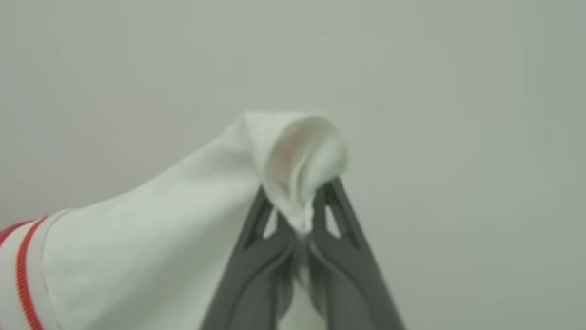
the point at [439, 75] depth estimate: 311 millimetres
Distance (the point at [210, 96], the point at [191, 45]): 37 millimetres
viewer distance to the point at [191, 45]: 315 millimetres
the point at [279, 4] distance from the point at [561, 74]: 195 millimetres
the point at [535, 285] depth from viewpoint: 340 millimetres
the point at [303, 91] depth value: 318 millimetres
